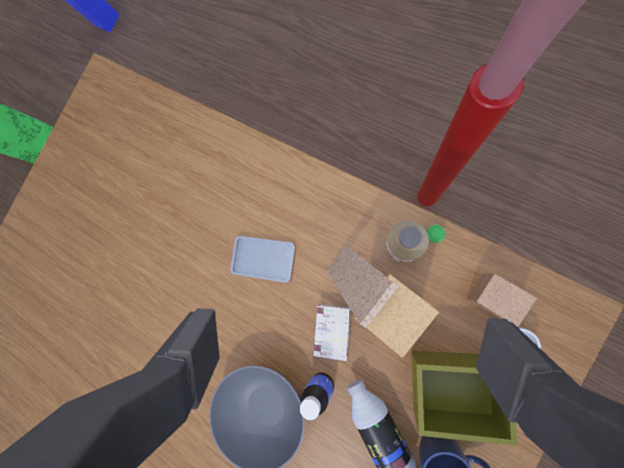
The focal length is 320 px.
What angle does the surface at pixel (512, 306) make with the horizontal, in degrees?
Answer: 0
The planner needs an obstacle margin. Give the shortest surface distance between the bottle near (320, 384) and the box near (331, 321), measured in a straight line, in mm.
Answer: 35
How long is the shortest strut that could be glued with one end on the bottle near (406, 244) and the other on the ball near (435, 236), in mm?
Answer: 13
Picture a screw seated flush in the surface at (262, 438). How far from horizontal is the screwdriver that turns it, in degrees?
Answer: 53
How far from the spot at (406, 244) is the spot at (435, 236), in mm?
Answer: 144
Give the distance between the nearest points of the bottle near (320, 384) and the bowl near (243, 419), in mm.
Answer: 6
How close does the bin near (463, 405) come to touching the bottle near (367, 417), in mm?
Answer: 35
